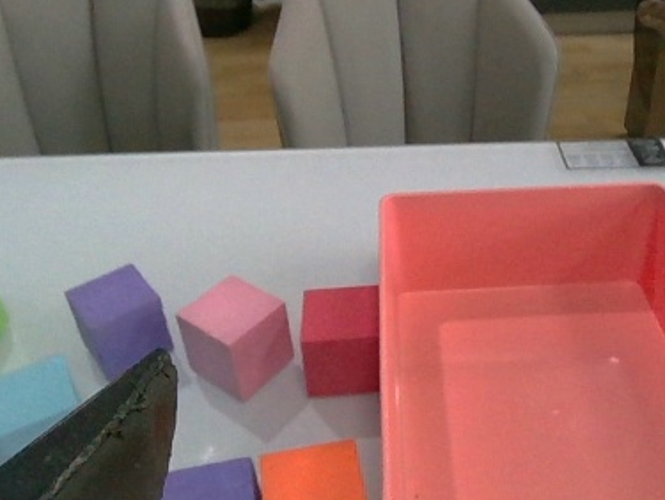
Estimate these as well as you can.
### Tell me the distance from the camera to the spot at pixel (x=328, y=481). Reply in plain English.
The scene depth at the spot at pixel (x=328, y=481) is 0.420 meters.

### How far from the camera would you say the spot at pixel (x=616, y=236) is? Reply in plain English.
The z-distance from the camera to the spot at pixel (x=616, y=236) is 0.605 meters.

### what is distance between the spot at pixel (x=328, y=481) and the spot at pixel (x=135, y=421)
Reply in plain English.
The Euclidean distance from the spot at pixel (x=328, y=481) to the spot at pixel (x=135, y=421) measures 0.351 meters.

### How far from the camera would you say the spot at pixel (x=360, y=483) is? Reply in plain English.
As far as I can tell, the spot at pixel (x=360, y=483) is 0.417 meters from the camera.

